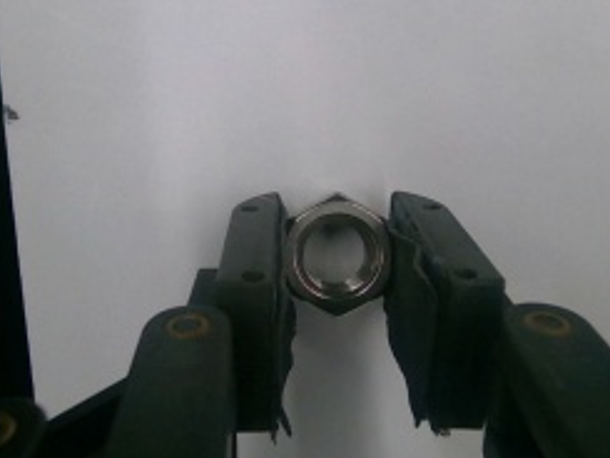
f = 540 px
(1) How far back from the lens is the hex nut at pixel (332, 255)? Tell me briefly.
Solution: About 3.7 in.
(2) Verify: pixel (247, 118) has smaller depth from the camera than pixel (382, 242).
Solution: no
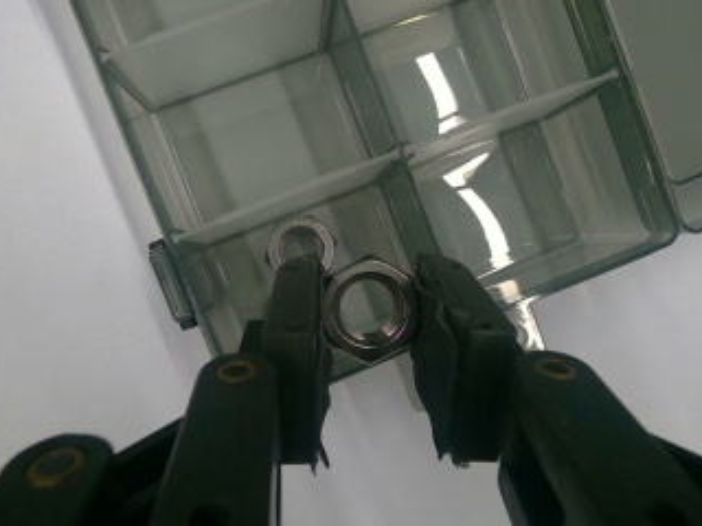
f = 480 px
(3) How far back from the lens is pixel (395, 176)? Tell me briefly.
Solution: About 5.4 in.
